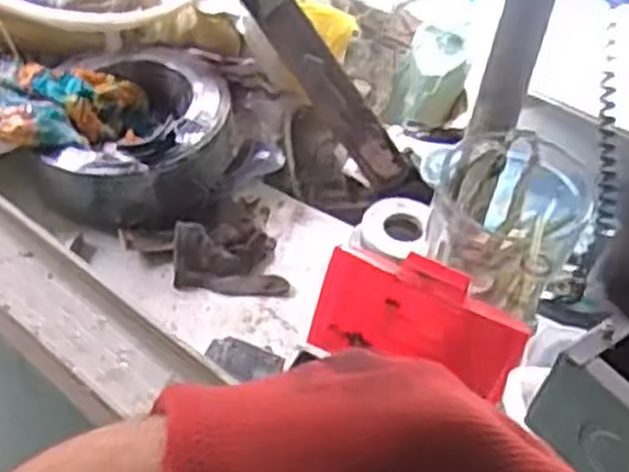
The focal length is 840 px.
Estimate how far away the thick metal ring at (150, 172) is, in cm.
111.1
